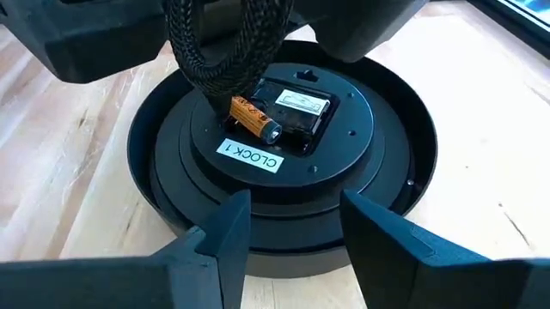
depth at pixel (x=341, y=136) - 0.175 meters.
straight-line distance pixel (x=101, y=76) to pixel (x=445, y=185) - 0.219 meters.
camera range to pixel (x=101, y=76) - 0.082 meters.
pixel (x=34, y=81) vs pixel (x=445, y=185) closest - Pixel (x=445, y=185).
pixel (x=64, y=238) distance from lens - 0.179 meters.
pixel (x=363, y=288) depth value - 0.085 meters.
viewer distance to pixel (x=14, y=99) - 0.275 meters.
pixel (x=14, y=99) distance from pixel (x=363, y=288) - 0.356 meters.
